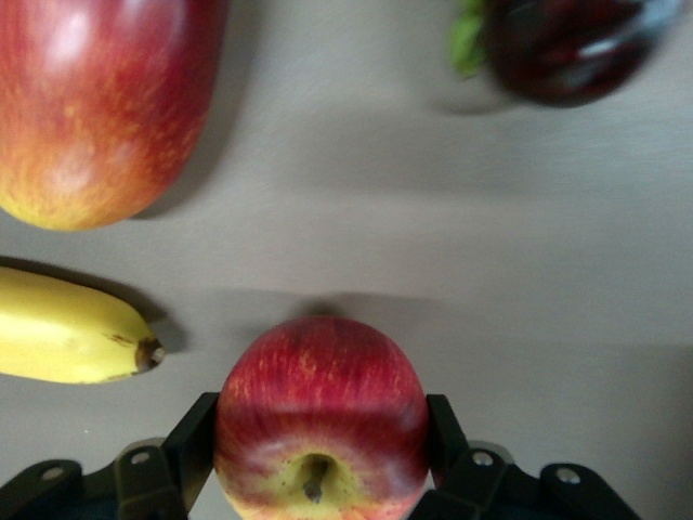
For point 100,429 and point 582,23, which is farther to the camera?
point 100,429

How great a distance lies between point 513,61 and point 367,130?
0.060 m

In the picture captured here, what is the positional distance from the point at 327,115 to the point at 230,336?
10.7cm

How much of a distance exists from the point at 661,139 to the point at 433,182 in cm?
9.1

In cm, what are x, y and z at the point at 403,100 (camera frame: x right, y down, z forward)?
(2.1, -6.4, 16.3)

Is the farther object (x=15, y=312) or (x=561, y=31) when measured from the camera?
(x=15, y=312)

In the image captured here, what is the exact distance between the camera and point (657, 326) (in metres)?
0.189

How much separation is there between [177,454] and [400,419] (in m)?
0.064

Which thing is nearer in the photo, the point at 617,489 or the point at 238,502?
the point at 238,502

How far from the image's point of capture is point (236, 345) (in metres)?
0.195

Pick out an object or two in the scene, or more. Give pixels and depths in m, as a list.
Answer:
- dark maroon fruit [563, 44]: 0.115 m
- apple [322, 428]: 0.118 m
- mango [97, 103]: 0.116 m
- banana [70, 330]: 0.160 m

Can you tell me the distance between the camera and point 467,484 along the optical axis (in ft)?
0.324

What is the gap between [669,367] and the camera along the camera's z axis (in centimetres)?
19.5

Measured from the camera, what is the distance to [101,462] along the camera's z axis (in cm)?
21.6

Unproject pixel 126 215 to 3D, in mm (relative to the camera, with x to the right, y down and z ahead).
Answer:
(-79, -18, 148)

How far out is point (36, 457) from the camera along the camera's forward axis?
0.216 m

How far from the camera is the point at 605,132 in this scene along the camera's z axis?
0.543ft

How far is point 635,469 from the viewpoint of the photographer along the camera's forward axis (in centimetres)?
21.2
